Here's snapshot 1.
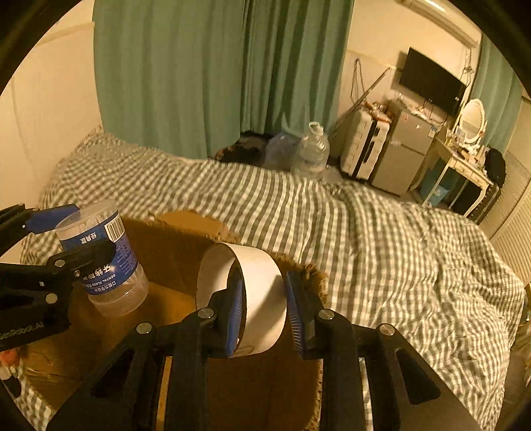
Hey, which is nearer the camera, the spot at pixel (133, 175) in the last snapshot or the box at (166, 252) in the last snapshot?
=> the box at (166, 252) in the last snapshot
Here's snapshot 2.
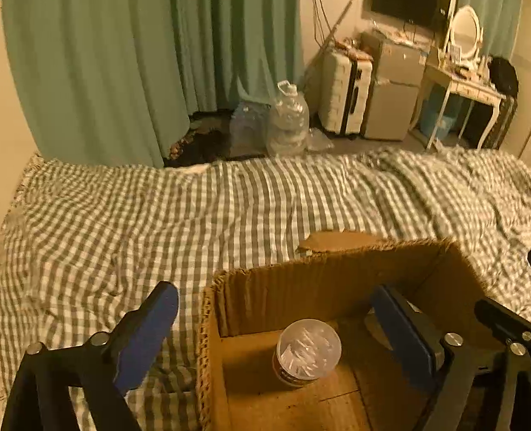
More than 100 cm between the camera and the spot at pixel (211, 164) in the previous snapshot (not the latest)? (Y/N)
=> N
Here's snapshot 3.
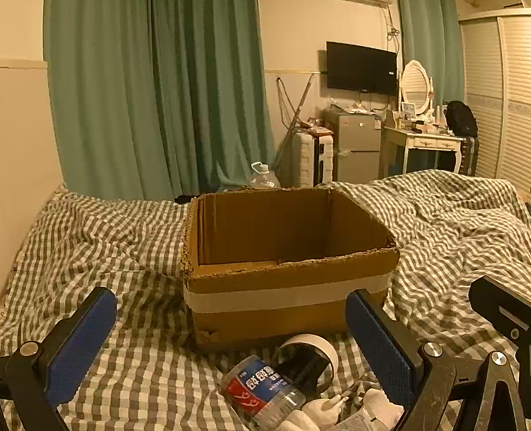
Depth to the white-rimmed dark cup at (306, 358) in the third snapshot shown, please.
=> roughly 29.6 cm
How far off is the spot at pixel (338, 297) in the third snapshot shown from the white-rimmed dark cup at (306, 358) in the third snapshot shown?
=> roughly 8.4 cm
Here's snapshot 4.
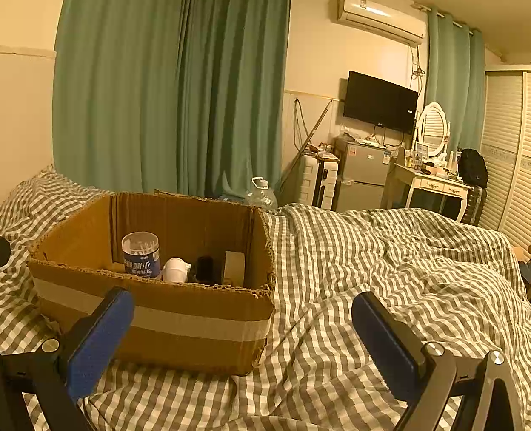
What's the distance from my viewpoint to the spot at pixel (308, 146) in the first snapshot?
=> roughly 139.6 cm
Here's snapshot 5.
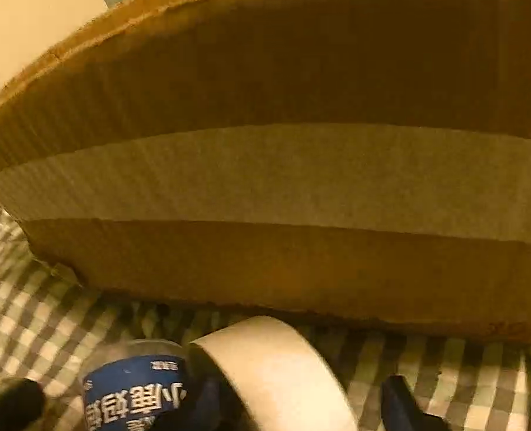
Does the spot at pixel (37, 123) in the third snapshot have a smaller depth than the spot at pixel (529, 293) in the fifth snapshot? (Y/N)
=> N
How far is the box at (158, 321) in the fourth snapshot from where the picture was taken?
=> roughly 22.1 cm
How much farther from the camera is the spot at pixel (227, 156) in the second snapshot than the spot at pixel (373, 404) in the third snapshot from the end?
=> 140.9 cm
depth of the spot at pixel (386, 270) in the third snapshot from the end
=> roughly 33.5 cm
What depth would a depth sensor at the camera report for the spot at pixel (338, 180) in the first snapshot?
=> roughly 161.5 cm
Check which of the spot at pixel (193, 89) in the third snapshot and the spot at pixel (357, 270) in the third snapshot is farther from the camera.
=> the spot at pixel (193, 89) in the third snapshot
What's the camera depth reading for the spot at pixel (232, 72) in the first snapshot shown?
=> roughly 141.0 cm
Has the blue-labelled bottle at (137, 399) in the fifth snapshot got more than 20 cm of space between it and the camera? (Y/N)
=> N
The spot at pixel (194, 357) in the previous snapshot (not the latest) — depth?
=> roughly 24.7 cm
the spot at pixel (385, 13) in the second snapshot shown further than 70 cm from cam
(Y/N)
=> Y
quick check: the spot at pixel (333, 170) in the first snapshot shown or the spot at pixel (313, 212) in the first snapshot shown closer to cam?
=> the spot at pixel (313, 212) in the first snapshot shown
